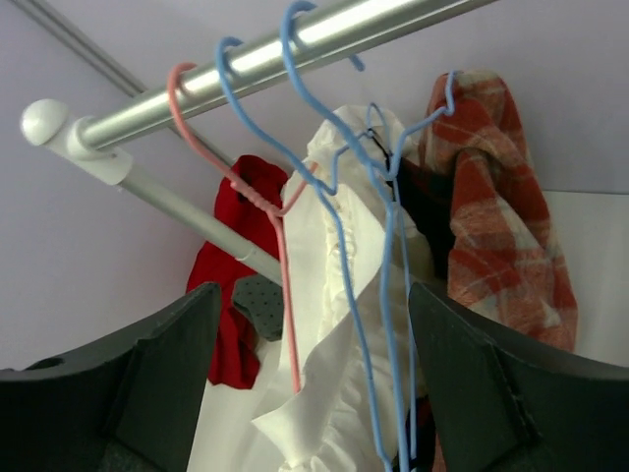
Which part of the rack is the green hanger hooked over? No hanger is green; they're blue and pink.
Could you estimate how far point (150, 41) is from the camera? Approximately 641 mm.
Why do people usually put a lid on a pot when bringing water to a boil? A lid traps the heat, so the water boils faster.
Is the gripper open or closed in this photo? It is open.
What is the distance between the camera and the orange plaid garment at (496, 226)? It's 277 mm away.
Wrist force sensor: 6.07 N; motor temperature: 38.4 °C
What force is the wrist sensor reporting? The wrist force sensor reports 6.07 N.
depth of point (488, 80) It's 336 mm away.
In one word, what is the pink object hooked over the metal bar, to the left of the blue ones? Hanger
